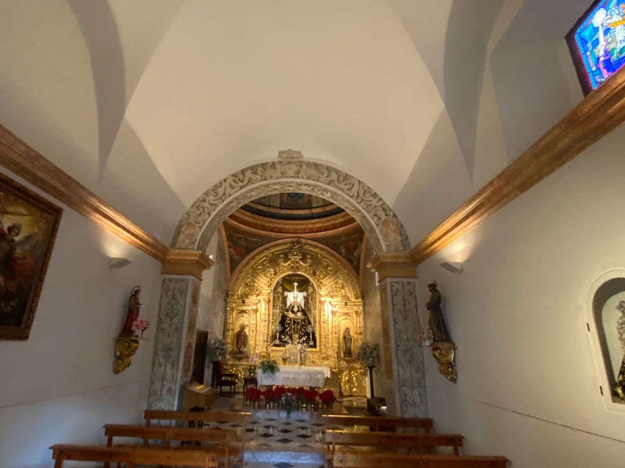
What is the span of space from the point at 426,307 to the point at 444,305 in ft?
2.18

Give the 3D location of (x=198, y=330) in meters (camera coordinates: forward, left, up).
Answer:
(10.61, 3.51, -2.94)

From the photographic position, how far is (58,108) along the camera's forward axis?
12.8 feet

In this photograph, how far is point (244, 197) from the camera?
26.0 ft

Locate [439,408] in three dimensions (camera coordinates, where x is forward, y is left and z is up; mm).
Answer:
(6055, -2090, -2908)

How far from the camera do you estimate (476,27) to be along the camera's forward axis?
4.20 meters

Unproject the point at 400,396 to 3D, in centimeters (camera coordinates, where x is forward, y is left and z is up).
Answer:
(658, -158, -297)

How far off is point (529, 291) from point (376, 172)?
4.04 metres

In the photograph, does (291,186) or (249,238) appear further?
(249,238)

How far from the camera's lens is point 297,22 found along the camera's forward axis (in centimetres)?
466

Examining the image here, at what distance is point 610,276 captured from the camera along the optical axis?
287 cm

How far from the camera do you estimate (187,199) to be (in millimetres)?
7388

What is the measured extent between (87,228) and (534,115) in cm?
560

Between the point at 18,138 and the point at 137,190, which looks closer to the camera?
the point at 18,138

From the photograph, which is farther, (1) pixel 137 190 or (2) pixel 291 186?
(2) pixel 291 186

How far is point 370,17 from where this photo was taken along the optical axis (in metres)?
4.52

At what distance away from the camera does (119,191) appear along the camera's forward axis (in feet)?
17.6

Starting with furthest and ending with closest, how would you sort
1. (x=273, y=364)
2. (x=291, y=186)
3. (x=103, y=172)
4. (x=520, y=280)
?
(x=273, y=364) > (x=291, y=186) > (x=103, y=172) > (x=520, y=280)

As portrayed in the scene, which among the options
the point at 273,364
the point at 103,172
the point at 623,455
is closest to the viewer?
the point at 623,455

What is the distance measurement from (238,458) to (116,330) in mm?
2863

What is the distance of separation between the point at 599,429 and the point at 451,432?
9.90 ft

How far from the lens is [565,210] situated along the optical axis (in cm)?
335

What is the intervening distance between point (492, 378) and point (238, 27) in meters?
5.51
